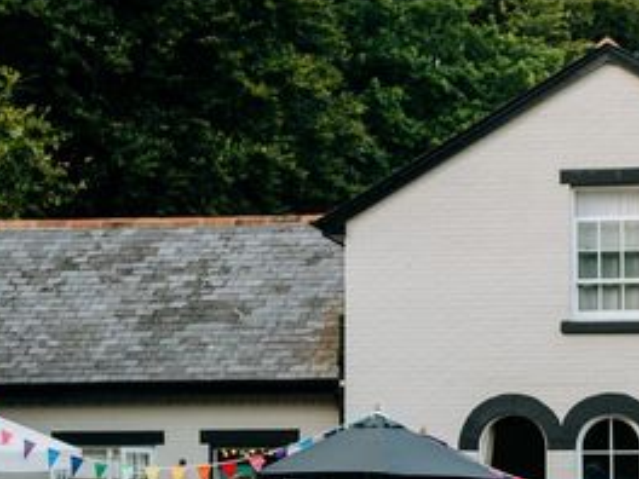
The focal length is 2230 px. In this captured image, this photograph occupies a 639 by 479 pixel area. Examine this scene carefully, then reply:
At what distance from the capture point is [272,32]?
1579 inches

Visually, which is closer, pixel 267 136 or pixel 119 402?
pixel 119 402

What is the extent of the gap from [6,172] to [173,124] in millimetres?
4229

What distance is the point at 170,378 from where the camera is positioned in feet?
98.9

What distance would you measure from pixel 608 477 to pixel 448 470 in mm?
10312

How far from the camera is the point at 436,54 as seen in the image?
4402 centimetres

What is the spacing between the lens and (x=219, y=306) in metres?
31.5

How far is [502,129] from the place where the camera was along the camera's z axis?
1131 inches

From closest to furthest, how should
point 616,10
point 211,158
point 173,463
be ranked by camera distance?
1. point 173,463
2. point 211,158
3. point 616,10

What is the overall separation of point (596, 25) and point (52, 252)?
17.5 metres

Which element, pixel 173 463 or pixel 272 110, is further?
pixel 272 110

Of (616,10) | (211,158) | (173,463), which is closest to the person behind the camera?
(173,463)

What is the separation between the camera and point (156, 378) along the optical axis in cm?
3022

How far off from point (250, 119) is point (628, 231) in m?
12.9

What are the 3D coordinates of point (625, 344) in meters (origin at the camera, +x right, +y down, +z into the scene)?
(3.88, 1.33, 28.20)

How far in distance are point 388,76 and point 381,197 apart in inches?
609

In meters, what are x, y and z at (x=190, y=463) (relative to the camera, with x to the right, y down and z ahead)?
(-1.76, 3.05, 30.20)

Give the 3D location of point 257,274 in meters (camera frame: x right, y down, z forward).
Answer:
(-0.89, 0.51, 32.07)

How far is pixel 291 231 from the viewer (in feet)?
108

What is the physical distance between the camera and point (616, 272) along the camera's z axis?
28350 millimetres

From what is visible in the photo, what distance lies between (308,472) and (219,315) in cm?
1353

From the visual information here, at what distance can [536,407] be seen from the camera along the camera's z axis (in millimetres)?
28248

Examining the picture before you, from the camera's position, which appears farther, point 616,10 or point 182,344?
point 616,10
